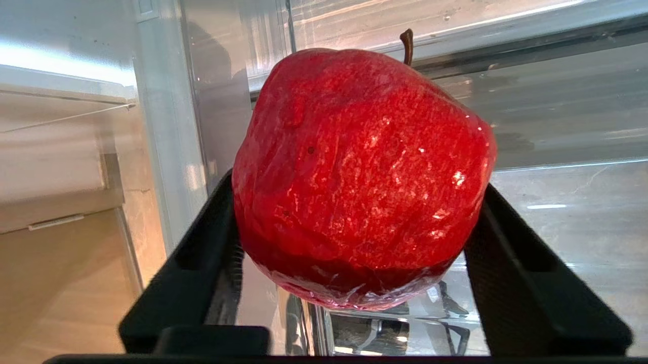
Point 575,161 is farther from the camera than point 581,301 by 92 millimetres.
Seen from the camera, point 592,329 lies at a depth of 63 millimetres.
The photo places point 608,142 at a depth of 151 millimetres.
